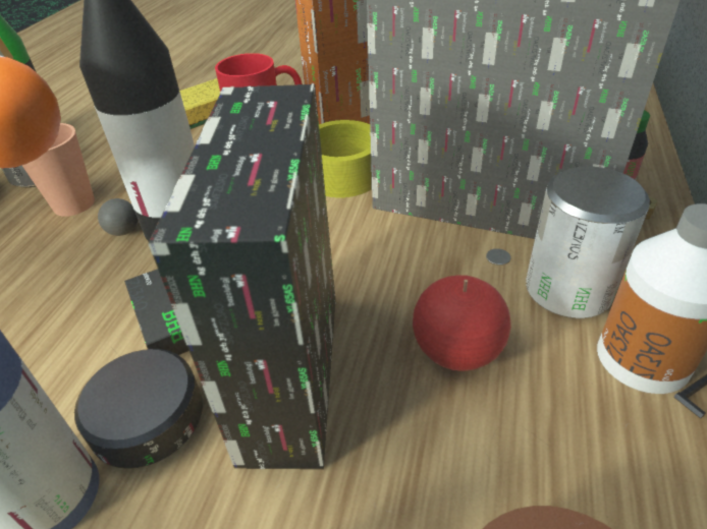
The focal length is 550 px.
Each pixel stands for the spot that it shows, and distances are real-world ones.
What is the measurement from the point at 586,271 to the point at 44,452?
39.4cm

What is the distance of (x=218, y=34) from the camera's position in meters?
1.05

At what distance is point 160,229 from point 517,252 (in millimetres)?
380

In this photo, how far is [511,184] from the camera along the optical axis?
0.52 m

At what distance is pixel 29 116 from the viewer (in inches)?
15.30

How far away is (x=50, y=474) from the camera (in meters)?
0.33

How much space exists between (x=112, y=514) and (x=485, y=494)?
247 millimetres

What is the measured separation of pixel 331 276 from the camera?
462mm

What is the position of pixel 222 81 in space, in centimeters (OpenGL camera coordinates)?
(-15.6, 21.8, -64.9)

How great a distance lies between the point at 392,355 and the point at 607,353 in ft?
0.54

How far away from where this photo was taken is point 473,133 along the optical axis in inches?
19.74

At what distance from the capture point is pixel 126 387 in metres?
0.40

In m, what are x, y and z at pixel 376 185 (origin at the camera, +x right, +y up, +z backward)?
(0.024, 0.084, -0.580)

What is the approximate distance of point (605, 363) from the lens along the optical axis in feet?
1.42

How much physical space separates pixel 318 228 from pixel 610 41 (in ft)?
0.86

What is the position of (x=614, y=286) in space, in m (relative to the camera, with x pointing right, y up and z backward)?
(0.213, -0.018, -0.452)

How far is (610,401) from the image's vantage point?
41.1 centimetres

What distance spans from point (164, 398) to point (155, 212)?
21.9cm
